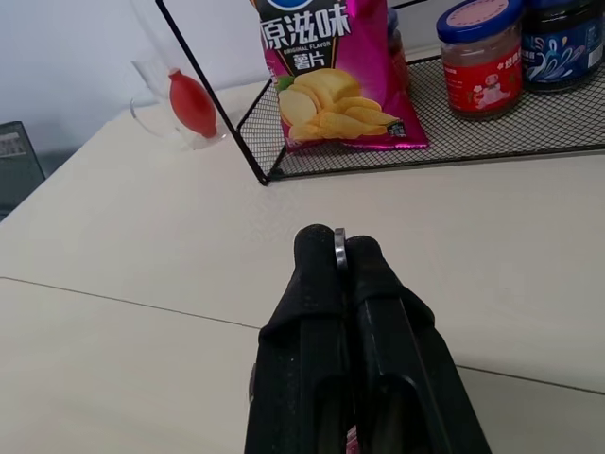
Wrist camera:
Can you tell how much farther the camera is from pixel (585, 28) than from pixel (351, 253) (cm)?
16.9 cm.
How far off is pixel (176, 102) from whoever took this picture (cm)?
44.3 cm.
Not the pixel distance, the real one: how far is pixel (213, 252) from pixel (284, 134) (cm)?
13.0 cm.
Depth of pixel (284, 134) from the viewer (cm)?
35.8 cm.
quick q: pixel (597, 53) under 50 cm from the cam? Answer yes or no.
Yes.
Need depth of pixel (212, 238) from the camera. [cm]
34.0 cm.
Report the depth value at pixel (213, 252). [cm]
32.7 cm.
